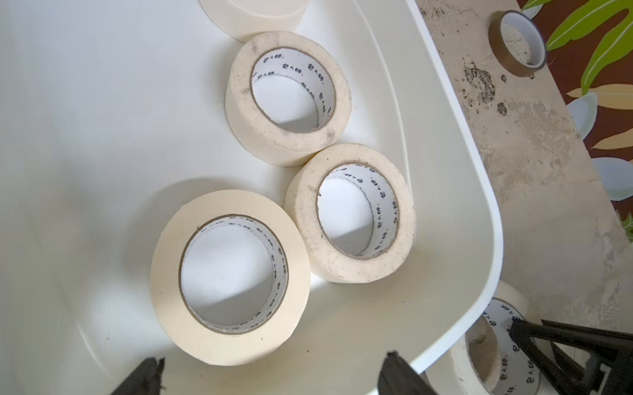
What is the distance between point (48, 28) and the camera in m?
0.224

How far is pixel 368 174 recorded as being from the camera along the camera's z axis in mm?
290

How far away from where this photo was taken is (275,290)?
0.787ft

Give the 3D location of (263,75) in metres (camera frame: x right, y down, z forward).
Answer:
(-0.056, -0.114, 0.298)

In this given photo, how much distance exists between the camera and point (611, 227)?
0.475m

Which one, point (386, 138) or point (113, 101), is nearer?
point (113, 101)

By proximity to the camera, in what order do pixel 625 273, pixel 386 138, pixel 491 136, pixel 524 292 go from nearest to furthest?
pixel 386 138
pixel 524 292
pixel 491 136
pixel 625 273

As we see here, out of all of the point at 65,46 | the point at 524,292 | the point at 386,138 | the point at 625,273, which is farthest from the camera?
the point at 625,273

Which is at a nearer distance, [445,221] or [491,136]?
[445,221]

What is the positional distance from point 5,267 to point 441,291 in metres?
0.285

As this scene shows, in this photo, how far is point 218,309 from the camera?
0.230 m

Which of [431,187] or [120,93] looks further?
[431,187]

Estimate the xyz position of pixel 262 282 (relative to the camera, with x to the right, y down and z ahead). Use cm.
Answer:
(-4.8, 6.8, 25.0)

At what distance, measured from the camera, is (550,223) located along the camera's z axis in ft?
1.401

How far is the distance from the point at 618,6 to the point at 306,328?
0.620 m

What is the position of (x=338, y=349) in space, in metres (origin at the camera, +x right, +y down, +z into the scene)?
(0.016, 0.113, 0.237)

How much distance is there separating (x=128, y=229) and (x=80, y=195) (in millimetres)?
43

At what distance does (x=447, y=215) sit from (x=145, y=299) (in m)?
0.260

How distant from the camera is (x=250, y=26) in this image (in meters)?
0.285

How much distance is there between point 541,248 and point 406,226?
23.6cm

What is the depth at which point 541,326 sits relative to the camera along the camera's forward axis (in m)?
0.290

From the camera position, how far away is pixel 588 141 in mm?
565

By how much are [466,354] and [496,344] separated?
7.0 cm
